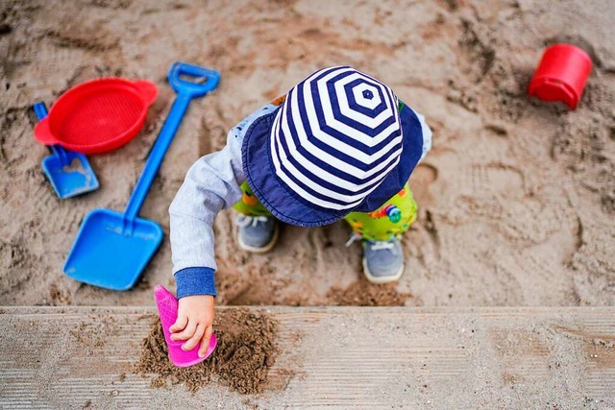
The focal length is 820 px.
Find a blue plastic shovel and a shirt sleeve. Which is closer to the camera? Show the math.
Blue plastic shovel: at (126, 231), depth ≈ 150.9 cm
Shirt sleeve: at (204, 209), depth ≈ 122.5 cm
Compare the depths: 122.5 < 150.9
Closer: shirt sleeve
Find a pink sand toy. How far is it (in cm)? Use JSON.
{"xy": [167, 322], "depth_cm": 116.1}
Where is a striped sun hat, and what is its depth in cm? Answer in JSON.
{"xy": [331, 149], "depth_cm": 107.9}
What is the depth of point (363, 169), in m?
1.095
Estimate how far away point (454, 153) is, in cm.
161.1
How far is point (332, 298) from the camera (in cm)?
146.1
